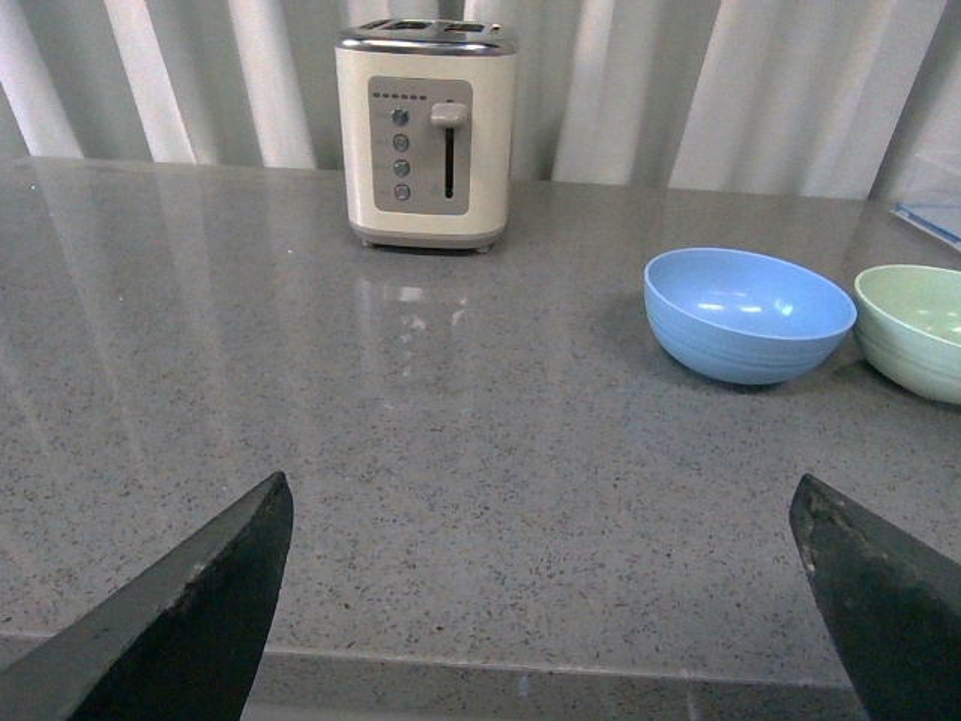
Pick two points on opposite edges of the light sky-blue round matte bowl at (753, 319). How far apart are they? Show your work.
Physical size ≈ 11.4 cm
Opposite edges: (645, 296), (840, 339)
Apparent size = √((840 - 645)² + (339 - 296)²) = 200 px
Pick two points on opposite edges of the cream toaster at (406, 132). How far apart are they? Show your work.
Physical size ≈ 13.9 cm
Opposite edges: (343, 129), (510, 137)
Apparent size = √((510 - 343)² + (137 - 129)²) = 167 px
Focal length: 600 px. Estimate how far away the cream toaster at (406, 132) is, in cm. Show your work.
Depth = focal length · physical size / apparent size = 600 · 13.9 / 167 = 49.9 cm
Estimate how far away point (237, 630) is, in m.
0.082
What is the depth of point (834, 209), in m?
0.750
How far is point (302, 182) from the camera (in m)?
0.750
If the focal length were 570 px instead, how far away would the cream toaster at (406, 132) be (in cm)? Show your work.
Depth = focal length · physical size / apparent size = 570 · 13.9 / 167 = 47.4 cm
